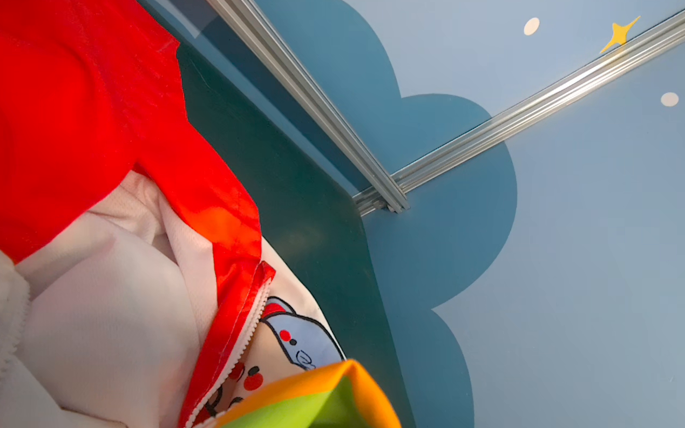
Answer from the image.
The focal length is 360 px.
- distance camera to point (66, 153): 21 cm.
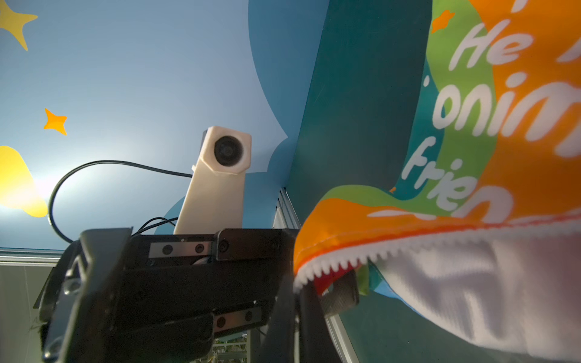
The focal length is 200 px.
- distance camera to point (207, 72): 56 cm.
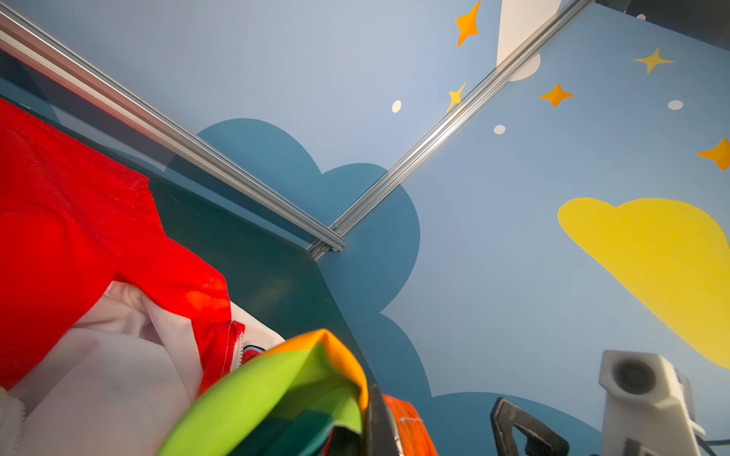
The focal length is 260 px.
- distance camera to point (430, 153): 68 cm.
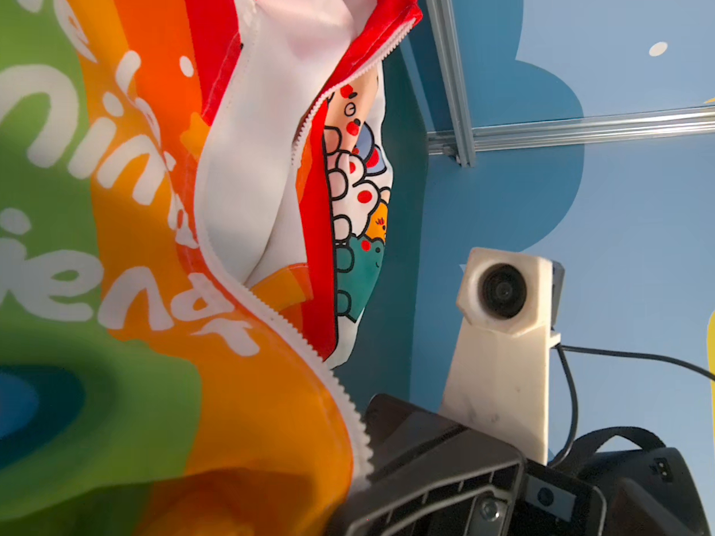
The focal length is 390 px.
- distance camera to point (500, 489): 12 cm.
